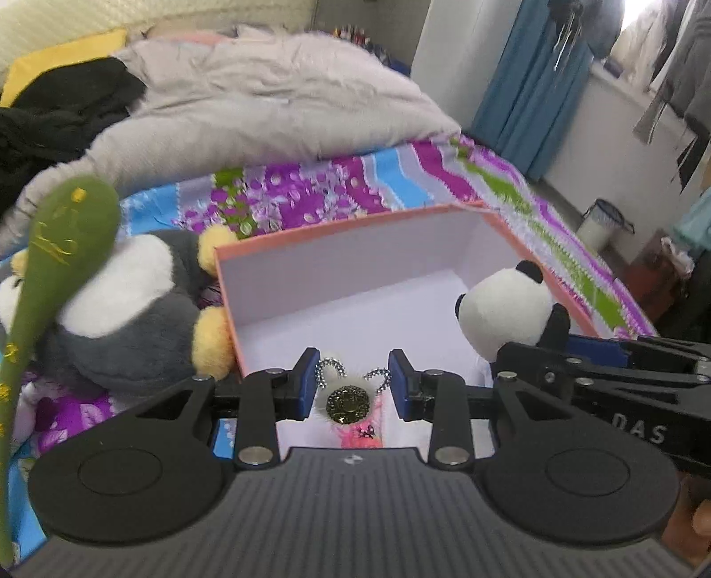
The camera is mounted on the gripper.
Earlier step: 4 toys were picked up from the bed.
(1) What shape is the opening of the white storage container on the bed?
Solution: Roughly rectangular
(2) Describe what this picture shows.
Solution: A black gripper is over a bed with a colourful sheet, soft toys and an open white box with a pink rim.
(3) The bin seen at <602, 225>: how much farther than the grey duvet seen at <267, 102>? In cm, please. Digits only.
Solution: 98.0
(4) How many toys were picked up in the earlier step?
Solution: 4 toys
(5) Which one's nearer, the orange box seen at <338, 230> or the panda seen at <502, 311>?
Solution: panda
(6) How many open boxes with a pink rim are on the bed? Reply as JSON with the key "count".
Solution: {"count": 1}
